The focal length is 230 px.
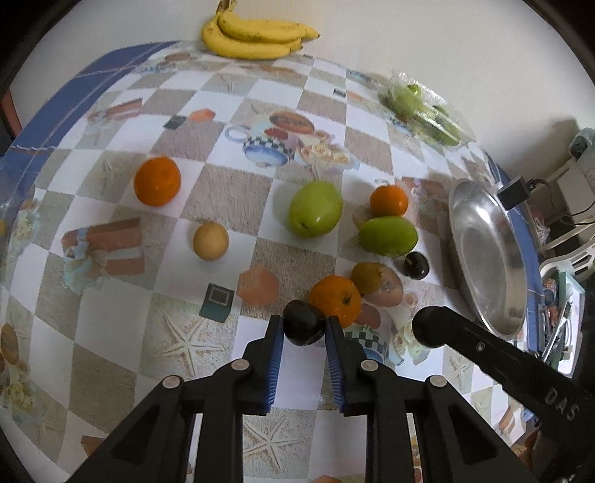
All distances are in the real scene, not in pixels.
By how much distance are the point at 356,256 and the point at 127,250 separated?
0.190 metres

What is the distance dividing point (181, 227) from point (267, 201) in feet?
0.245

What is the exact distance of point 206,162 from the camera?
18.3cm

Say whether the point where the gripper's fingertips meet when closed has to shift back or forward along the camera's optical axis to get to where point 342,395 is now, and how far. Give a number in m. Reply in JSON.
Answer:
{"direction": "back", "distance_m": 0.062}

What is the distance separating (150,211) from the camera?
6.09 inches

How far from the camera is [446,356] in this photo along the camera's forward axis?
187 mm

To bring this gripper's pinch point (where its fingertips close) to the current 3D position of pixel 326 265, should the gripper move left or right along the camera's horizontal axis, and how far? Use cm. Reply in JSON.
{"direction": "right", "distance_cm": 2.0}

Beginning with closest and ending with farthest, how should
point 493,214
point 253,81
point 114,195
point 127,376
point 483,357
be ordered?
point 483,357 → point 127,376 → point 114,195 → point 253,81 → point 493,214

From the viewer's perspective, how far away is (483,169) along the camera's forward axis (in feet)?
1.229

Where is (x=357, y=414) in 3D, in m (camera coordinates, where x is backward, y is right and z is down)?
(-0.066, 0.020, 0.053)

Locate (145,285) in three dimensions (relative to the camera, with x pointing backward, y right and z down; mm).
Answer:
(-137, -113, 17)

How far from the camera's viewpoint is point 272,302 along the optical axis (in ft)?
0.526

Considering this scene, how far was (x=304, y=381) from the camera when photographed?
0.147 meters

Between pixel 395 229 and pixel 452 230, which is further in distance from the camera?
pixel 452 230

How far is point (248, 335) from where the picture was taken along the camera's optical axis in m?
0.148

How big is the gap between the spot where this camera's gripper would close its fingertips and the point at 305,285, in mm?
45

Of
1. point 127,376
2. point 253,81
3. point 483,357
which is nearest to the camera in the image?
point 483,357

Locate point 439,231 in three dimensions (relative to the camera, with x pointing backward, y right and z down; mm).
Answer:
(-240, 168, -37)

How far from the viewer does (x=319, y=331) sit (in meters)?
0.120

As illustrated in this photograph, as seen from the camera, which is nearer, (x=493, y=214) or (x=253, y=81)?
(x=253, y=81)

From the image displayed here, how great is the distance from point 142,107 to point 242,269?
25.3cm

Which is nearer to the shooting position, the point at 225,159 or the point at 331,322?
the point at 331,322

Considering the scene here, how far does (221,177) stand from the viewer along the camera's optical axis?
0.182 meters

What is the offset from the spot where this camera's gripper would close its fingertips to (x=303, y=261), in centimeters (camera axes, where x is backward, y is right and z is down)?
(-4.8, 0.2, -3.5)

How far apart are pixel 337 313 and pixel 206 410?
0.104 m

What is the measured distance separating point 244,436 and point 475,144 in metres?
0.715

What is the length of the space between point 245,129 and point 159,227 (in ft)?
0.442
